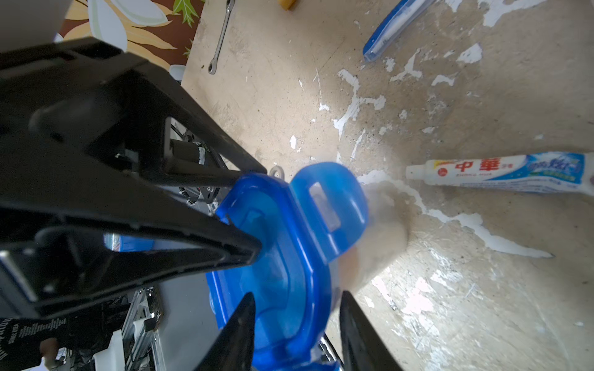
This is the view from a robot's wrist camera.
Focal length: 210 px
From the wrist camera view, how far is the toothpaste tube at (524,174) from the fingertips? Roughly is fine.
Answer:
16cm
